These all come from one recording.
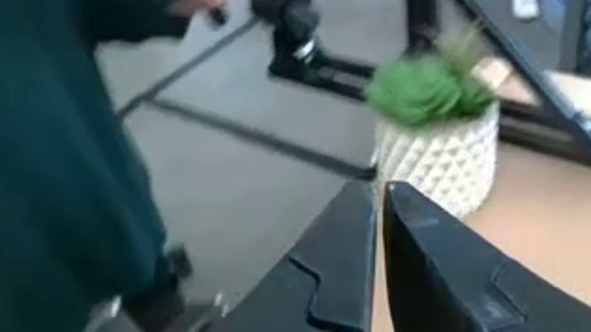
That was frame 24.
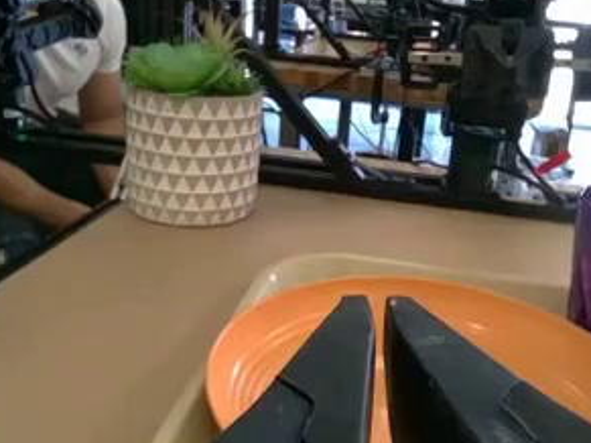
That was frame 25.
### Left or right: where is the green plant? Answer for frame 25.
Left.

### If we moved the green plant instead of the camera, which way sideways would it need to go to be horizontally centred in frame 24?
Left.

